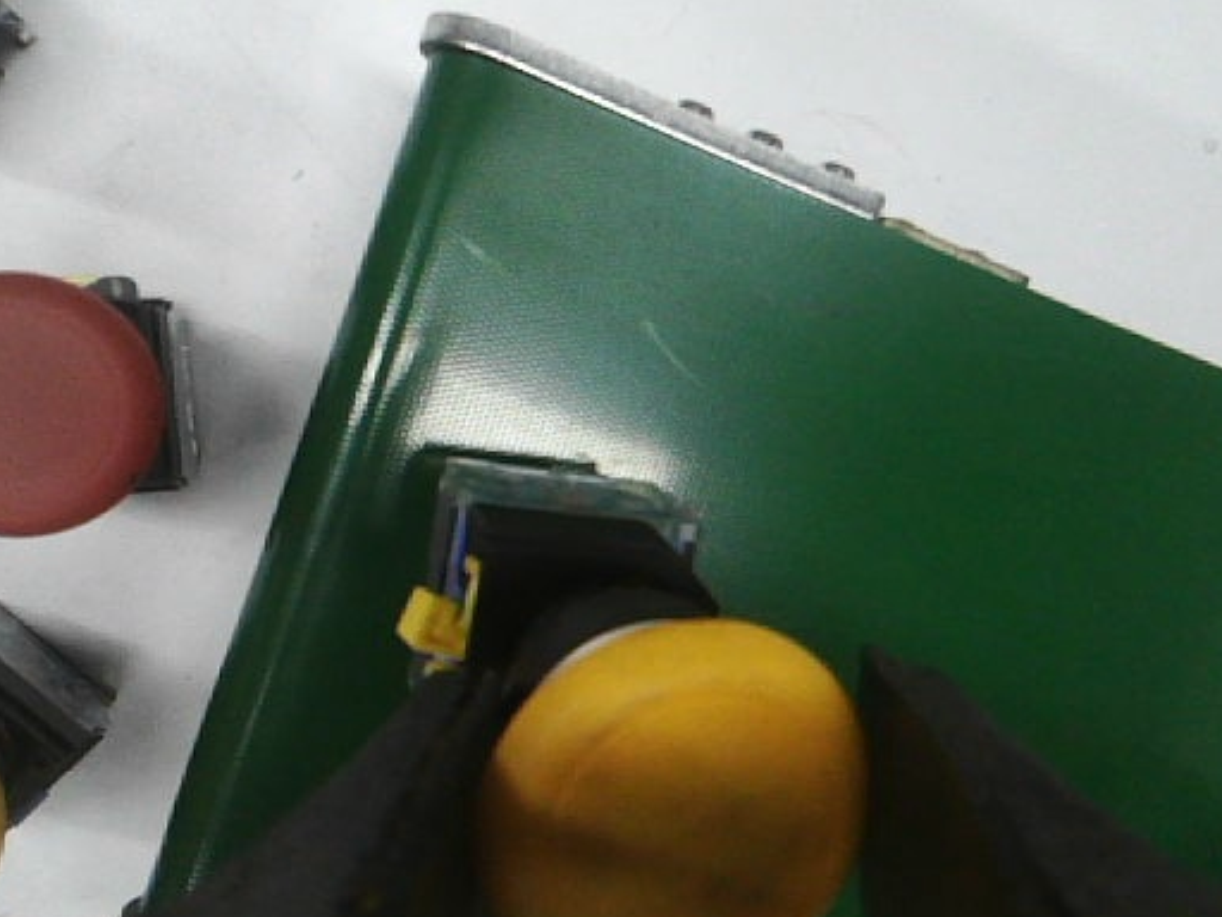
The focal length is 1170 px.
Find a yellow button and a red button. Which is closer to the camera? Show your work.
Yellow button: pixel (669, 805), depth ≈ 10.9 cm
Red button: pixel (34, 383), depth ≈ 17.0 cm
Comparison: 10.9 < 17.0
Closer: yellow button
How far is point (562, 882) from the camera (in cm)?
10.8
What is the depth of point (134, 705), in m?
0.245
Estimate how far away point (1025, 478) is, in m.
0.218
